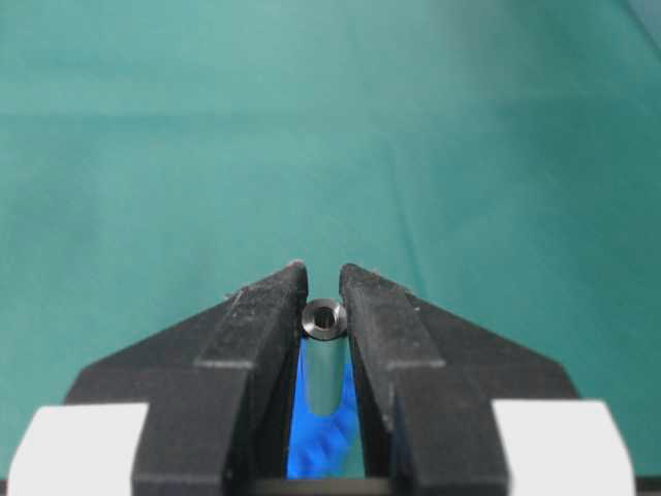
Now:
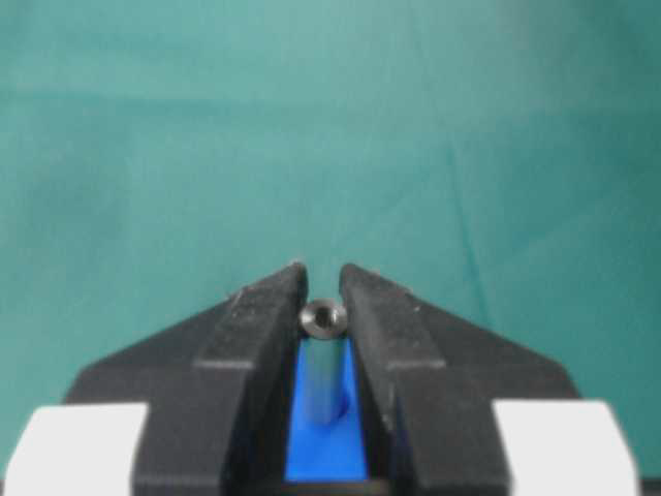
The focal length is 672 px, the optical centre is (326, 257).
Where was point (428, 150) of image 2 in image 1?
[366, 150]
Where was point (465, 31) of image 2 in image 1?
[397, 38]
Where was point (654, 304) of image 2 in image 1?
[573, 271]
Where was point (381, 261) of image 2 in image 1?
[327, 253]
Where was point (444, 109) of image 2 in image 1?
[380, 111]
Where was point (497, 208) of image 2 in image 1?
[430, 197]
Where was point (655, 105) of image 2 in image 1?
[574, 93]
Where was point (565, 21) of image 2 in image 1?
[490, 21]
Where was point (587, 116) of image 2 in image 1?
[511, 107]
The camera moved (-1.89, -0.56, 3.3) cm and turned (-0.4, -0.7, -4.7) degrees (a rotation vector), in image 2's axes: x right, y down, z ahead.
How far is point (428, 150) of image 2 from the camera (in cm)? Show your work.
Same point in image 1: (366, 150)
Lens distortion: small
Corrected for the turn = (366, 150) rotated by (0.4, 0.7, 4.7) degrees = (383, 149)
Disparity in x = 383 − 428 = -45 px
Pixels from centre = 383 − 326 = 57 px
Depth = (focal length × move right − pixels from centre × move ahead) / disparity = (672 × (-1.89) − 57 × 3.3) / (-45) = (-1270.08 − 188.1) / (-45) = -1458.18 / (-45) = 32.4 cm
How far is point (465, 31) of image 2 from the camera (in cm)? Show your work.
Same point in image 1: (397, 38)
Lens distortion: small
Corrected for the turn = (397, 38) rotated by (0.4, 0.7, 4.7) degrees = (423, 39)
Disparity in x = 423 − 465 = -42 px
Pixels from centre = 423 − 326 = 97 px
Depth = (focal length × move right − pixels from centre × move ahead) / disparity = (672 × (-1.89) − 97 × 3.3) / (-42) = (-1270.08 − 320.1) / (-42) = -1590.18 / (-42) = 37.9 cm
